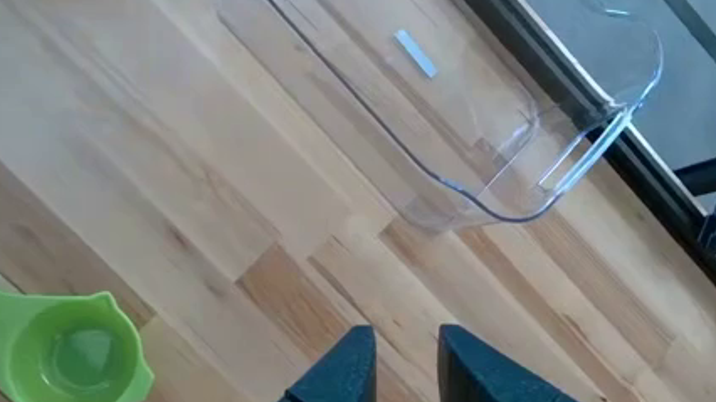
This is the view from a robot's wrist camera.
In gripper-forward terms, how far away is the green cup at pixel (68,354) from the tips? Estimated 0.173m.
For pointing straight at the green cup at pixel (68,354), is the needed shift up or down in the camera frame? Should be down.
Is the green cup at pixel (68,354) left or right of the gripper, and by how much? That's 0.177m left.
